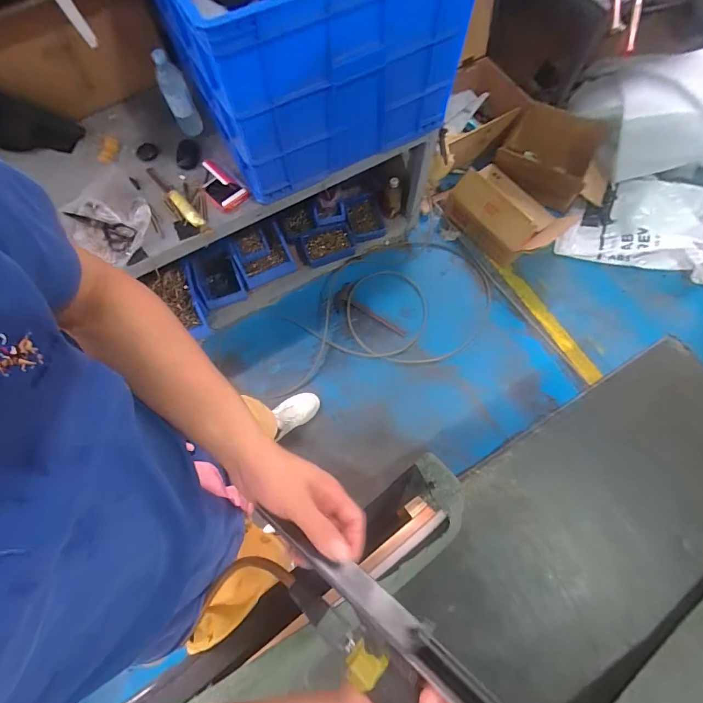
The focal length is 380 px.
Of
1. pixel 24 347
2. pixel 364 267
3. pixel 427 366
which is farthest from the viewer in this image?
pixel 364 267

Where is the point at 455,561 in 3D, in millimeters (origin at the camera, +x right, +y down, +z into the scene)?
(262, 527, 949)

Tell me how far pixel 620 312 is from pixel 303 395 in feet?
4.37

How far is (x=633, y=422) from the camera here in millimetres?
1059

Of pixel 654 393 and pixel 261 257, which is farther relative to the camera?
pixel 261 257

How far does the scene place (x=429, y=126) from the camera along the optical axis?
112.1 centimetres

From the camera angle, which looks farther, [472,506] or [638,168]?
[638,168]

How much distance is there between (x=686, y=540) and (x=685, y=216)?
1.31 m

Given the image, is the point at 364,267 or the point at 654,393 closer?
the point at 654,393

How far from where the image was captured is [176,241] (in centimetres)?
100.1

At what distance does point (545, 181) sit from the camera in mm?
1555

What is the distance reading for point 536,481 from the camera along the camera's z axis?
101.7 centimetres

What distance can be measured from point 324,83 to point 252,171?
11.03 inches

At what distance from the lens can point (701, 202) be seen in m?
1.54

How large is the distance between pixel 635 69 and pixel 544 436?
1577mm

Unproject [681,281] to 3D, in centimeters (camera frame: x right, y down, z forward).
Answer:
(131.7, -28.1, 150.9)

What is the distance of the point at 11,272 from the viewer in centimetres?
21.7

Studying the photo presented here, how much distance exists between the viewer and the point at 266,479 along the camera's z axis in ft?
1.12

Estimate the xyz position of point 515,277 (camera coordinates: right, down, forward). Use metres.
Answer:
(0.681, -0.306, 1.567)

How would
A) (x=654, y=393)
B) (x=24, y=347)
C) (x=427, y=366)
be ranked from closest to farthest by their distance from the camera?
(x=24, y=347), (x=654, y=393), (x=427, y=366)

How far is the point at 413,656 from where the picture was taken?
0.946 ft

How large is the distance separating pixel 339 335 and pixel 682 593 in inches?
47.08

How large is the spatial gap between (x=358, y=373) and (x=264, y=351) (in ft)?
1.23
